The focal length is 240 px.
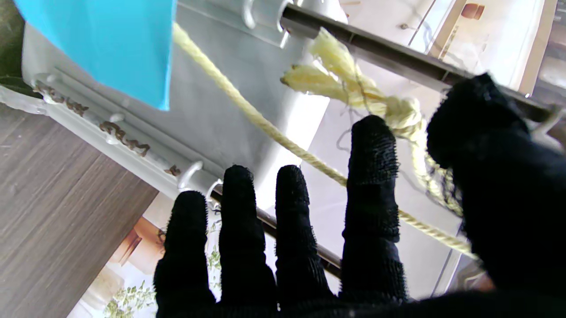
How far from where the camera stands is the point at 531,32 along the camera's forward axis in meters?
0.484

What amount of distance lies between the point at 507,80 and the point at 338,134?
1.112 feet

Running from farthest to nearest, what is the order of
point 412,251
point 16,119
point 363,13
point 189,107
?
point 363,13 > point 412,251 > point 16,119 > point 189,107

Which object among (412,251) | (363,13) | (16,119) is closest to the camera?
(16,119)

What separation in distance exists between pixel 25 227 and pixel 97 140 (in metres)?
0.300

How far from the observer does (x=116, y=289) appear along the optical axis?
49.8 centimetres

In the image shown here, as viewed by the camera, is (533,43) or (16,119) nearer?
(16,119)

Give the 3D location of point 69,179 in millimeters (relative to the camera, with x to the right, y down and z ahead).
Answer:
(-331, 25, 374)

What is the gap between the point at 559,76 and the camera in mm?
458

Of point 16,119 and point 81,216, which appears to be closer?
point 16,119

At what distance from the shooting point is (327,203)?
1.436 feet

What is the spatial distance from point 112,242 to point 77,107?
458 millimetres

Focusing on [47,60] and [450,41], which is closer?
[47,60]

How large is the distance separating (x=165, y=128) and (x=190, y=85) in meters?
0.038

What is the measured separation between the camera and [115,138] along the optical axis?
17.4 centimetres

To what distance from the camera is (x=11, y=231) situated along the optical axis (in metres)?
0.330

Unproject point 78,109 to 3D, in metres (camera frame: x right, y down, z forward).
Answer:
(-0.154, -0.041, 0.182)

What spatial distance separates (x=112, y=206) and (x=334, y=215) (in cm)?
43.7

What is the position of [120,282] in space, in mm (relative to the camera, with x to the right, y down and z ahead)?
(-336, 249, 501)

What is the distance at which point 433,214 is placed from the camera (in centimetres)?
40.4

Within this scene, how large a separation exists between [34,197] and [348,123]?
0.533 meters

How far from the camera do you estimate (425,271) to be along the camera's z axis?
373mm

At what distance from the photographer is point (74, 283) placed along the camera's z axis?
483 millimetres
